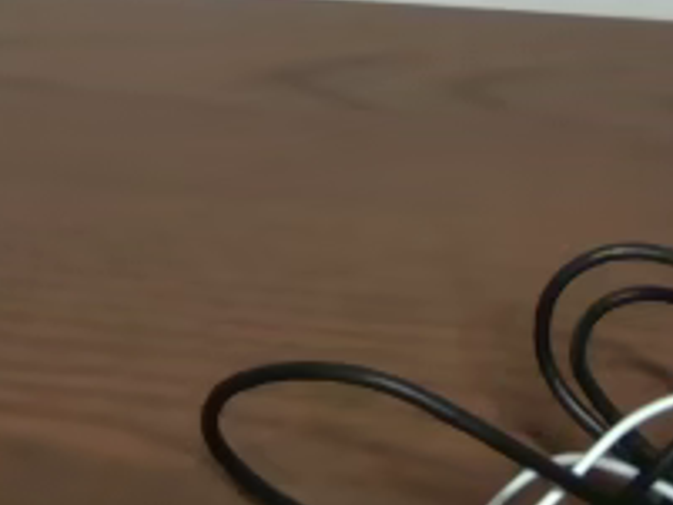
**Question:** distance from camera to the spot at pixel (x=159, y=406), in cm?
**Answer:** The depth is 34.5 cm.

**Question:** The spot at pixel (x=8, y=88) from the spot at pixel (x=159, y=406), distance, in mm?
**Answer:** About 227 mm.

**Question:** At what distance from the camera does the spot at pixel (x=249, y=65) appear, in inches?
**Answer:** I'd estimate 21.2 in.

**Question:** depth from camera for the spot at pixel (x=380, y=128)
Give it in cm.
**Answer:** 49.3 cm from the camera.

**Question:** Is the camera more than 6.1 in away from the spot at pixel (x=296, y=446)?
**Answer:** Yes.

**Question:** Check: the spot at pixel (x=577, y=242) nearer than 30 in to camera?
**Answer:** Yes.

